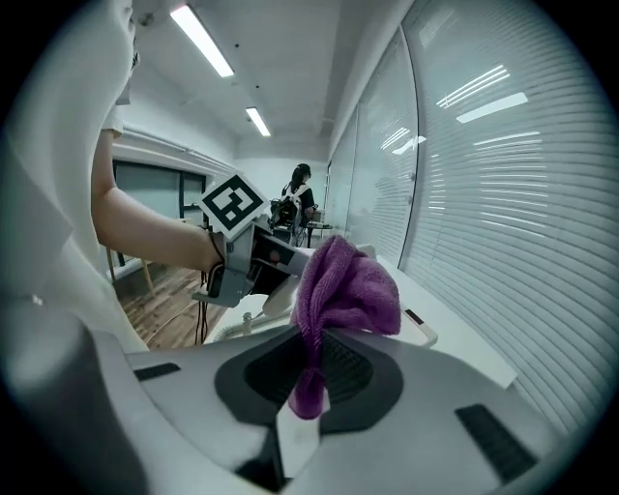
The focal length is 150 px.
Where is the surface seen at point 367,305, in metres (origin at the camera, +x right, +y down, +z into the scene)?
(0.041, 0.041, 0.099)

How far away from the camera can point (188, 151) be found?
6.234 feet

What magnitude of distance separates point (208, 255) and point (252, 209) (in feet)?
0.29

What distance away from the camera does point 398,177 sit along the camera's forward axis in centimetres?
66.5

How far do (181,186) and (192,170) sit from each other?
0.44 meters

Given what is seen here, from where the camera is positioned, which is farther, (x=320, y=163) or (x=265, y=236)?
(x=320, y=163)

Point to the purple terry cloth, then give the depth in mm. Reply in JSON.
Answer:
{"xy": [343, 290], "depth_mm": 103}

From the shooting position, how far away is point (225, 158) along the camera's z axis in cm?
340.0

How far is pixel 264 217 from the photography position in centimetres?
16.4

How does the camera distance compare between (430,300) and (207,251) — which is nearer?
(207,251)

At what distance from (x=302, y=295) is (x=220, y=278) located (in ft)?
0.40

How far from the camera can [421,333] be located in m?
0.17

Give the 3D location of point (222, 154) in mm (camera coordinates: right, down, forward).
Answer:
(-2401, -2589, 3235)

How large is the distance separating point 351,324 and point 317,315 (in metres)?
0.03

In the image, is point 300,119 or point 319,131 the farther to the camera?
point 319,131

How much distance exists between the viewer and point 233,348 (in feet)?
0.20

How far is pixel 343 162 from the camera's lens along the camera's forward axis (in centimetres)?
201.9

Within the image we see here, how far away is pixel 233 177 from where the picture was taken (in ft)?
0.49
